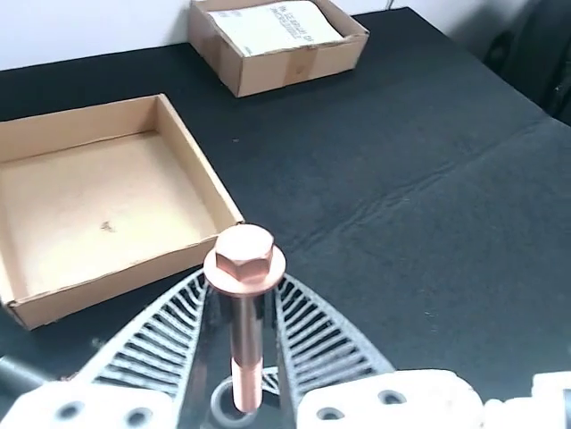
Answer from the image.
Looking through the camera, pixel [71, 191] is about 31.6 cm away.
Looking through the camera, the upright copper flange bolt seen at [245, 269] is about 11.1 cm away.
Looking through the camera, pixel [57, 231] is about 29.4 cm away.
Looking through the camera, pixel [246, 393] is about 16.1 cm away.
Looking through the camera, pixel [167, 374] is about 8.3 cm away.
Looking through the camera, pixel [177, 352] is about 8.9 cm away.
